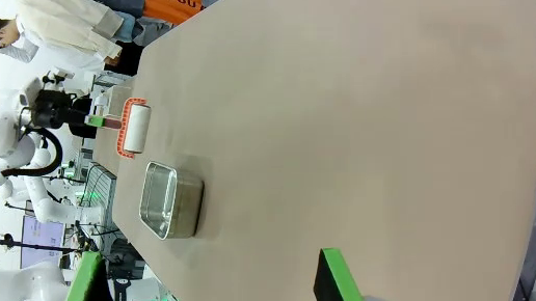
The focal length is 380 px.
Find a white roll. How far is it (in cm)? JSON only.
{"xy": [139, 114], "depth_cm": 80.1}
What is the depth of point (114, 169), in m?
2.171
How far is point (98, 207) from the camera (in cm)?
226.1
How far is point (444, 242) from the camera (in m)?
0.260
